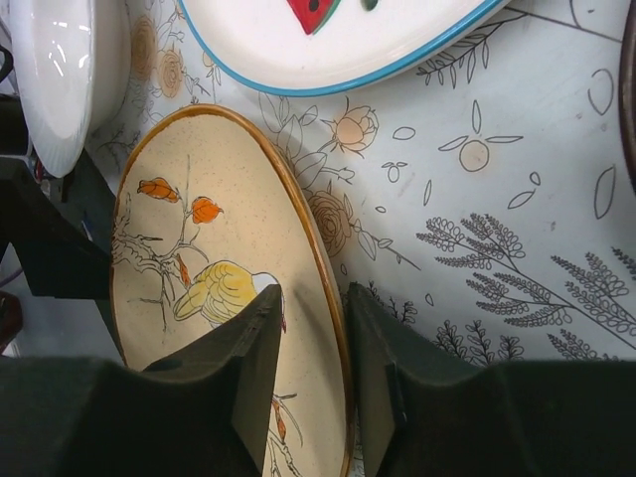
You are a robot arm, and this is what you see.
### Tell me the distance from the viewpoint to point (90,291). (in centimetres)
26.6 centimetres

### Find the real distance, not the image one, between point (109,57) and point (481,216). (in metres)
0.232 metres

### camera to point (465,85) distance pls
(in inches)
4.6 inches

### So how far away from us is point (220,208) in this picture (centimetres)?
19.1 centimetres

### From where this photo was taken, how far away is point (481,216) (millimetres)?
117 millimetres

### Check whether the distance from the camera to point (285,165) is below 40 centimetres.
yes

